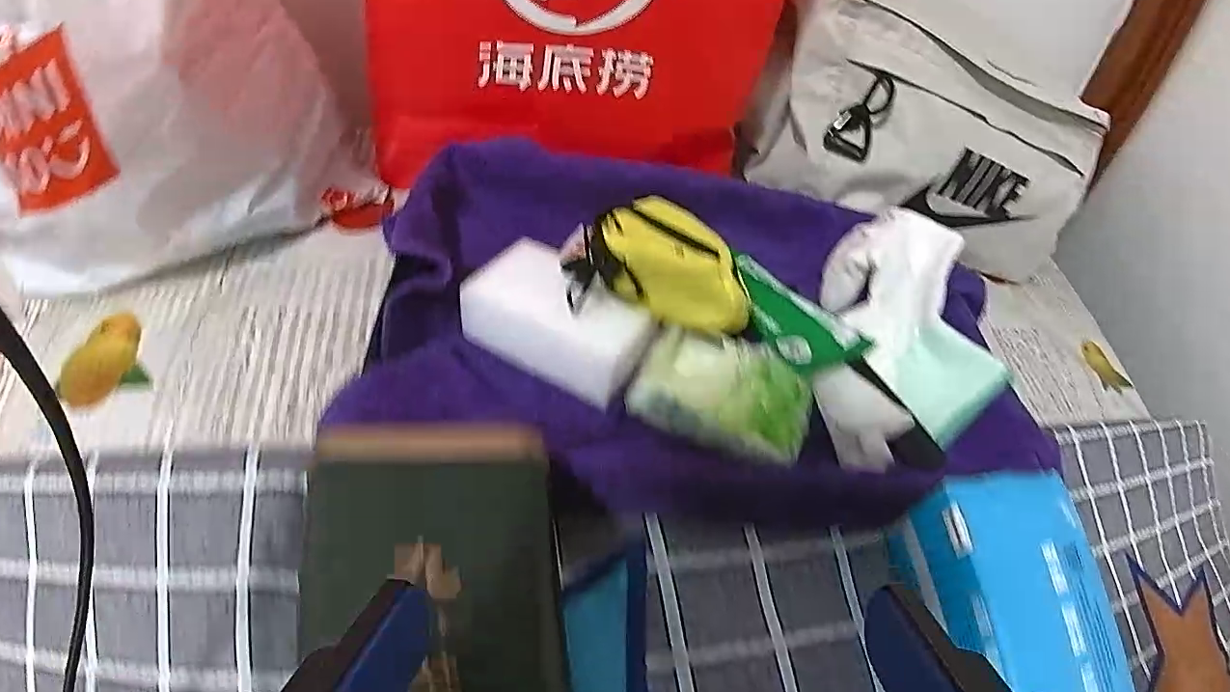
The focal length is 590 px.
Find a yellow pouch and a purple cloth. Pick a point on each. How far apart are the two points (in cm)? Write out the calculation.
Yellow pouch: at (654, 254), depth: about 23.0 cm
Purple cloth: at (477, 198), depth: about 31.9 cm
Offset across the image: about 12.1 cm
Depth offset = 31.9 - 23.0 = 8.9 cm
Straight-line distance = sqrt(offset across the image^2 + depth offset^2) = sqrt(12.1^2 + 8.9^2) = 15.0 cm
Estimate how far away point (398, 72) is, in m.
0.27
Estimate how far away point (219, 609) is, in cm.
17.4
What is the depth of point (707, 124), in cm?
32.4
